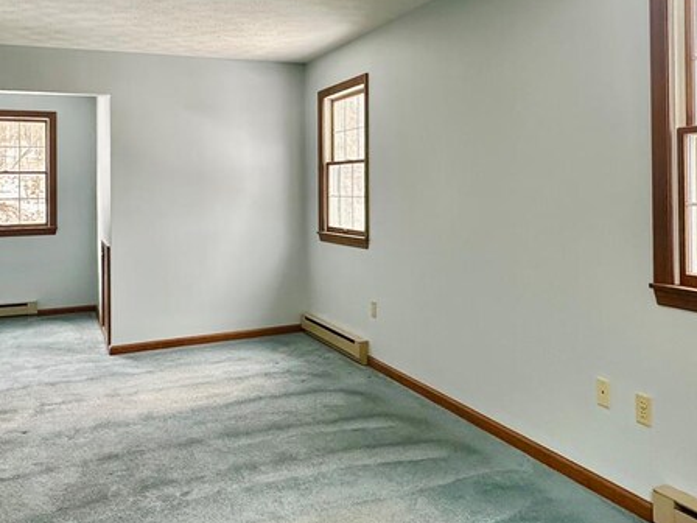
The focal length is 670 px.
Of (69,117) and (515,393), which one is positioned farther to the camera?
(69,117)

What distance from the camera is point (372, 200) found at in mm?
4878

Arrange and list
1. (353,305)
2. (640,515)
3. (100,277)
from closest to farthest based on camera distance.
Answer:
1. (640,515)
2. (353,305)
3. (100,277)

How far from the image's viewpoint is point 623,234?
2733 mm

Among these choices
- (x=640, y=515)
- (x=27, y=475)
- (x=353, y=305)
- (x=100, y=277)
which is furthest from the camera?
(x=100, y=277)

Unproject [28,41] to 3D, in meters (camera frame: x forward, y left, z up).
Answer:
(4.92, 2.35, 1.62)

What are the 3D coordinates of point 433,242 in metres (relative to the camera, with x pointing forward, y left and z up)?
(4.11, -0.52, 0.12)

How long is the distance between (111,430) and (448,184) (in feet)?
7.70

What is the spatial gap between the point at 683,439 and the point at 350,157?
3.55m

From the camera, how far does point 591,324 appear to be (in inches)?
115

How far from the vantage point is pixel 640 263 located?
2659 mm

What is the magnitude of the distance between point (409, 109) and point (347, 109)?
1.30m

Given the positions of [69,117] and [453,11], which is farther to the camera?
[69,117]

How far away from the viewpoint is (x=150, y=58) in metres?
5.46

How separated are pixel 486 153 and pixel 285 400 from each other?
194cm

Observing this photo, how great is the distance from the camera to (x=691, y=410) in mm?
2479

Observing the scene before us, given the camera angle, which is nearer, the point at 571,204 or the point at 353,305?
the point at 571,204

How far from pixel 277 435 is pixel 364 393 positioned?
0.86m

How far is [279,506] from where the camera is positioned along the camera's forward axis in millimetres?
2818

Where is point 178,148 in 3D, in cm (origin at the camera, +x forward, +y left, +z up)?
(563, 143, 95)

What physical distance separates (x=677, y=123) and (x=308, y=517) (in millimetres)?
2078

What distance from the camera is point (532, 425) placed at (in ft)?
10.9

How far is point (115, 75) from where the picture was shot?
17.6 ft
